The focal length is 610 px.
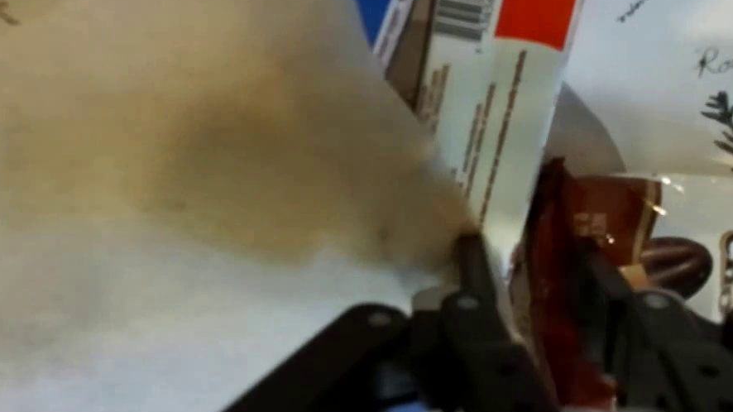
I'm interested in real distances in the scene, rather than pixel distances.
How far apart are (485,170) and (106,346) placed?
0.364 feet

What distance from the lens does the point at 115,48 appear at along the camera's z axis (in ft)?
0.469

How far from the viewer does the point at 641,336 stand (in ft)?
0.376

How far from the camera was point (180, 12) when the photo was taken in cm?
14.0

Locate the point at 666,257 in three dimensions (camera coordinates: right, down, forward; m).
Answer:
(0.088, 0.015, 0.171)

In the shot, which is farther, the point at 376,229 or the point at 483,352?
the point at 376,229

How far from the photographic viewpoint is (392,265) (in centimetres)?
16.5

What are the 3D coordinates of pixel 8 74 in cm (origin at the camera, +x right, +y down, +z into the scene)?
(-7.9, -2.9, 14.3)

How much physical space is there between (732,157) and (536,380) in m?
0.121

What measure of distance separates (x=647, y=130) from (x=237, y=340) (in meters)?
0.133

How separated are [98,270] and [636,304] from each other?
0.425ft

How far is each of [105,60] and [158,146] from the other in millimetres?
22

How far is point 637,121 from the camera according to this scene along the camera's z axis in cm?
17.3

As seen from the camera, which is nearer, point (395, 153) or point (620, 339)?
point (620, 339)

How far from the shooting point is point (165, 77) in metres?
0.145

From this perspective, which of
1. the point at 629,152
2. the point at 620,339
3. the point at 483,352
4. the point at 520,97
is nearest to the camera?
the point at 483,352

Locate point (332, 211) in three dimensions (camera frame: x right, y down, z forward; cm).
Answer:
(-0.9, 0.1, 16.0)

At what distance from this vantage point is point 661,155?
0.579ft

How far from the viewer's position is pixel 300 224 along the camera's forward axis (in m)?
0.160

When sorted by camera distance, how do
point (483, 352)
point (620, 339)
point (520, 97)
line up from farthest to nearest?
point (520, 97) > point (620, 339) > point (483, 352)

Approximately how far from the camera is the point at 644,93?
6.69 inches

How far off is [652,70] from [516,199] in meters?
0.055

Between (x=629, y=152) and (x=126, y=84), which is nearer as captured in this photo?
(x=126, y=84)
